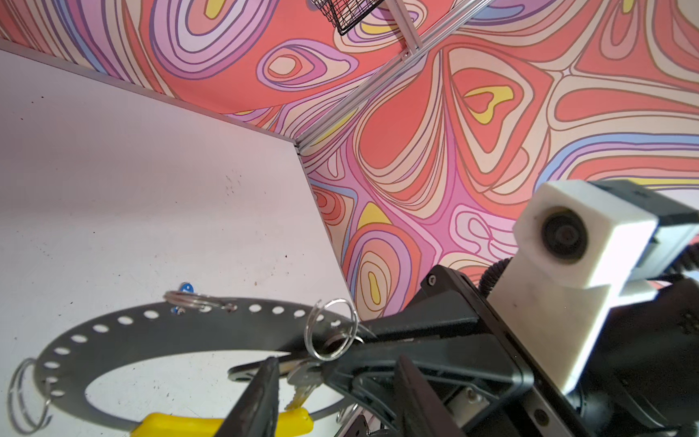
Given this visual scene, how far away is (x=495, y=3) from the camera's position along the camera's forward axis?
0.686 meters

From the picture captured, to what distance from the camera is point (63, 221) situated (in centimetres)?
33.6

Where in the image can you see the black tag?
[250, 372]

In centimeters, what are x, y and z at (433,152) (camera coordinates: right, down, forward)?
(22.8, -16.9, 75.4)

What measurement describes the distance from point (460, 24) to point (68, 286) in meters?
0.923

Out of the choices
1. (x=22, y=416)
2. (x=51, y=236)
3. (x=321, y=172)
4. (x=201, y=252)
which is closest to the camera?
(x=22, y=416)

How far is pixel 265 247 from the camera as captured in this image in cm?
60.7

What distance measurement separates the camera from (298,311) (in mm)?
98

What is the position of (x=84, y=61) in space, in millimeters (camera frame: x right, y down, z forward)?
(-457, -251, 447)

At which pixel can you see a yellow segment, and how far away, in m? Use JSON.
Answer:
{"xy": [181, 429], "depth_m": 0.114}

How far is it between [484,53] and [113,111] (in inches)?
31.83

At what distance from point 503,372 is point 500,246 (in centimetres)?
63.8

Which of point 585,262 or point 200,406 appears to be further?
point 200,406

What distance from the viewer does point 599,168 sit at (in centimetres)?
59.3

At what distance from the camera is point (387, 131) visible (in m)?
0.819

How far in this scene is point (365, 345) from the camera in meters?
0.114

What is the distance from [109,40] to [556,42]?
0.891m

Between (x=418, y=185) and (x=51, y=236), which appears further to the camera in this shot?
(x=418, y=185)

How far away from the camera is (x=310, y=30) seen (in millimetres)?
597
